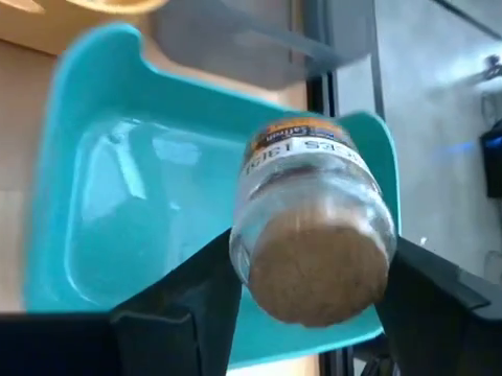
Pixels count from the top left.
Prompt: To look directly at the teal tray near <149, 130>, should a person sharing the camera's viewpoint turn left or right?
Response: left

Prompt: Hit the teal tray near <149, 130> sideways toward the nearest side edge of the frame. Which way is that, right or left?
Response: left

